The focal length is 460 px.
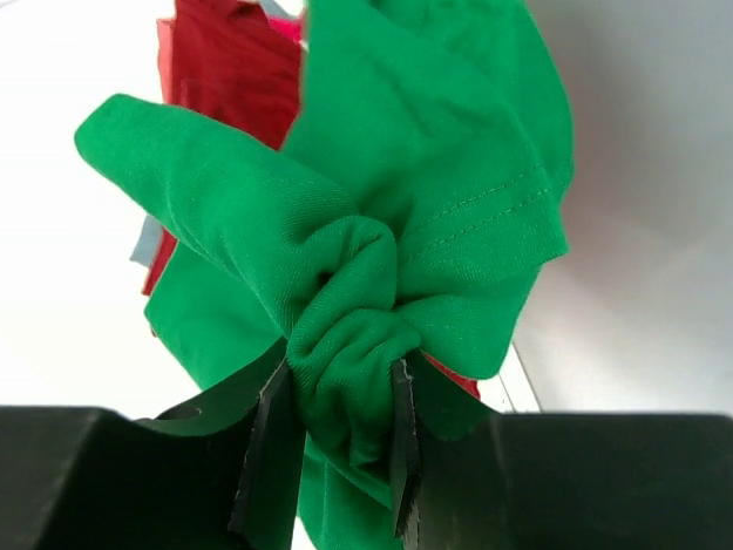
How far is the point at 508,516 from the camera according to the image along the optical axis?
0.033m

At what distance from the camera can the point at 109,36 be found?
0.394m

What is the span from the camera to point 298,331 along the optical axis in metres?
0.106

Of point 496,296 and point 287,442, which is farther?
point 496,296

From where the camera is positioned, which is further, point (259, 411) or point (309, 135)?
point (309, 135)

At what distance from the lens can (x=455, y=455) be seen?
0.045m

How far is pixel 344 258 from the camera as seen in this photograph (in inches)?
4.41

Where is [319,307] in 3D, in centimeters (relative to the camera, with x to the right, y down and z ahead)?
(-1.1, 0.8, 10.7)

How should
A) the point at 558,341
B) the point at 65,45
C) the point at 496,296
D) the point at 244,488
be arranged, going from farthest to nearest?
the point at 65,45 > the point at 558,341 > the point at 496,296 > the point at 244,488

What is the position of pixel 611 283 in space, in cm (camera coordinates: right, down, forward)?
(13.5, 0.5, 25.0)

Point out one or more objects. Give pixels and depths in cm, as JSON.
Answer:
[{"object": "red t-shirt", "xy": [233, 67], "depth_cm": 26.6}, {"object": "green t-shirt", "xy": [427, 167], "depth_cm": 11.6}]

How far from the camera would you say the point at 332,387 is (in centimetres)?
10.3

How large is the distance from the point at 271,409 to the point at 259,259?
0.045 metres

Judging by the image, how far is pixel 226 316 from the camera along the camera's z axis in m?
0.162

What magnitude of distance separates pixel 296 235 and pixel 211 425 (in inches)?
2.21

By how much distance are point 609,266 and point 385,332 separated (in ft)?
0.612

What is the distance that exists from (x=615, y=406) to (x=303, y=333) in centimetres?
28.5

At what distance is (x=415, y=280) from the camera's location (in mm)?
121
